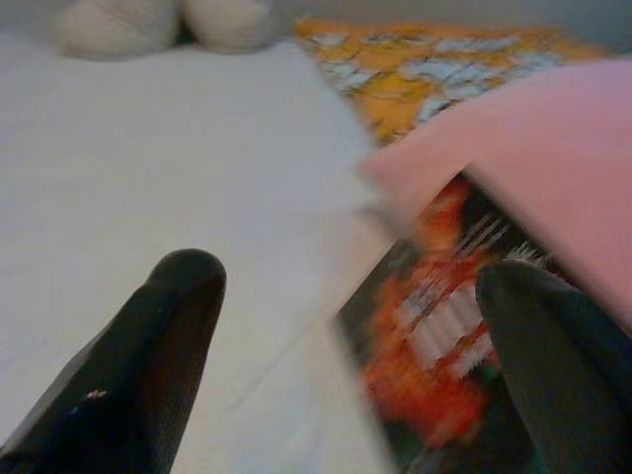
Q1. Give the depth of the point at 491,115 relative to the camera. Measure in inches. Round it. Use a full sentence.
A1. The distance from the camera to the point at 491,115 is 11 in.

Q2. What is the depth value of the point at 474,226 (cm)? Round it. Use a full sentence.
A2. Looking through the camera, the point at 474,226 is about 23 cm away.

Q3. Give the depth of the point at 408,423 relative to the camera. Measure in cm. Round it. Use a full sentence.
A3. The z-distance from the camera to the point at 408,423 is 23 cm.

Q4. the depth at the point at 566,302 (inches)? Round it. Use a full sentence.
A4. The point at 566,302 has a depth from the camera of 3 in.

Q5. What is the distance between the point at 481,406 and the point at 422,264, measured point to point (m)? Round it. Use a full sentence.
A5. Measured point to point, the point at 481,406 and the point at 422,264 are 0.09 m apart.

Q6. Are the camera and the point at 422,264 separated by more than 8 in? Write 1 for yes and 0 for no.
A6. 1

